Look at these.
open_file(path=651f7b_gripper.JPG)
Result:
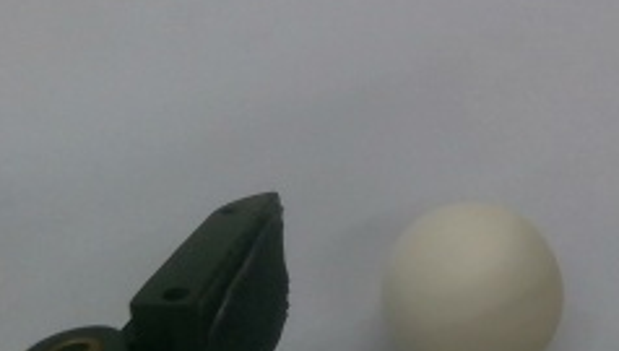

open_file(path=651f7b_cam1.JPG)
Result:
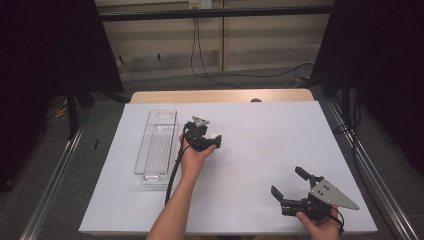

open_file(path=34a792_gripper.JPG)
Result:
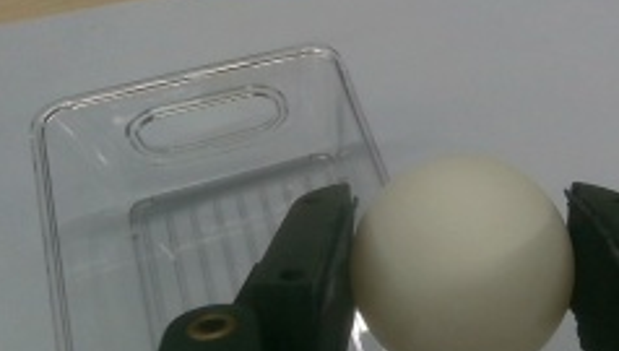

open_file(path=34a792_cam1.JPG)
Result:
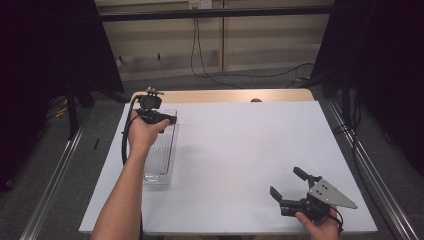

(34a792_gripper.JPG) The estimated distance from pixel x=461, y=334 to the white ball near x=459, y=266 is 1.0 centimetres.
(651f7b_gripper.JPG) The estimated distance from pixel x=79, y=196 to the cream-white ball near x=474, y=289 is 11.4 centimetres.
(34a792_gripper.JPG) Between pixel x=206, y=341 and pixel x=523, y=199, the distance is 5.3 centimetres.
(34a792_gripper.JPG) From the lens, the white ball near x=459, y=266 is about 8.2 centimetres away.
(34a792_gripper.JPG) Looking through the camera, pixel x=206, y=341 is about 6.9 centimetres away.
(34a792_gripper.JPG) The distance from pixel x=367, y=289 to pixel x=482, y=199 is 2.4 centimetres.
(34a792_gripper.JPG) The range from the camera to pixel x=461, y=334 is 8.1 centimetres.
